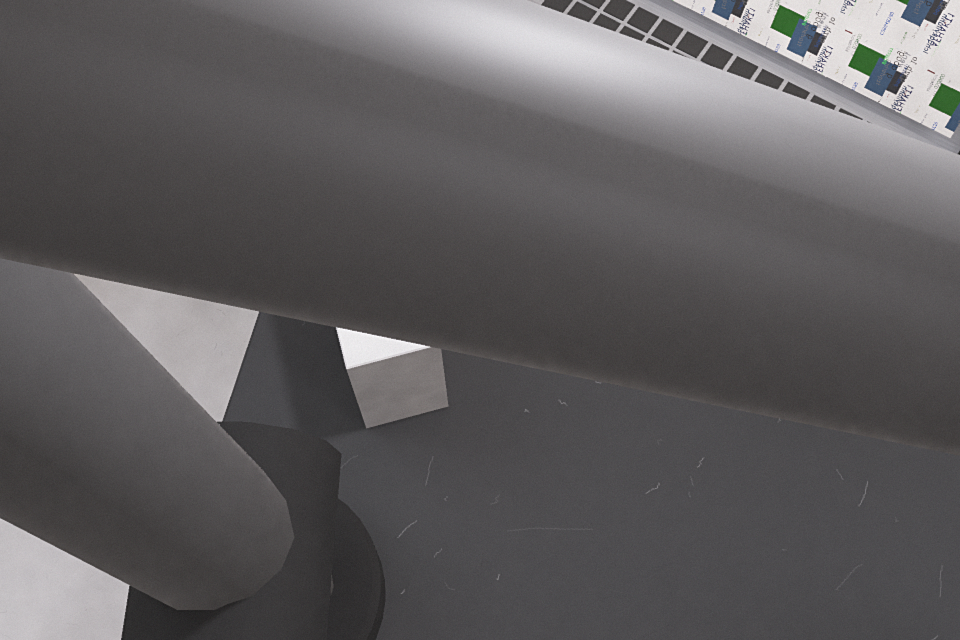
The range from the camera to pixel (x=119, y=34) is 16.5 cm.
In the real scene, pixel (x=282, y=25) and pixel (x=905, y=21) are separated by 60.6 cm, point to point.
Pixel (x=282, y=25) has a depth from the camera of 17.5 cm.
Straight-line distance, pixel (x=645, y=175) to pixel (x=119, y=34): 9.1 cm.
